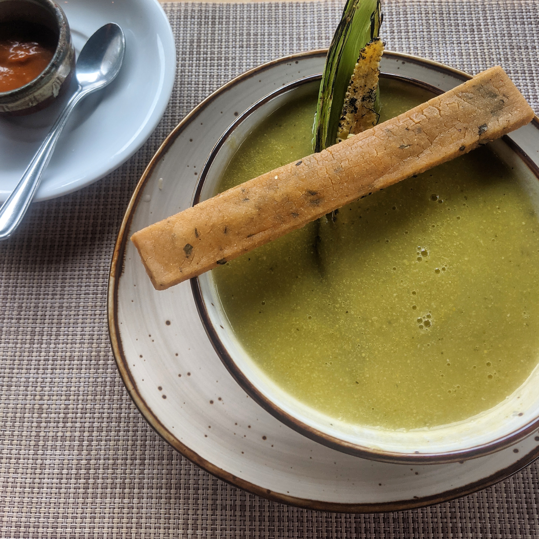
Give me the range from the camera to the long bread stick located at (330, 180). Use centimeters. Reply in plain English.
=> The long bread stick located at (330, 180) appears at a camera distance of 27.5 centimeters.
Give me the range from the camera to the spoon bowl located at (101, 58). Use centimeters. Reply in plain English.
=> The spoon bowl located at (101, 58) appears at a camera distance of 34.6 centimeters.
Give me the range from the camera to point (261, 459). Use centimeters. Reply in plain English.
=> Point (261, 459) appears at a camera distance of 29.8 centimeters.
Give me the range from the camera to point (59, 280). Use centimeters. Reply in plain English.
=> Point (59, 280) appears at a camera distance of 33.6 centimeters.
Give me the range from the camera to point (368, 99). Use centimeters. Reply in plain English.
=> Point (368, 99) appears at a camera distance of 29.9 centimeters.
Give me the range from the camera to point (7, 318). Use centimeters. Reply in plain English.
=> Point (7, 318) appears at a camera distance of 33.2 centimeters.
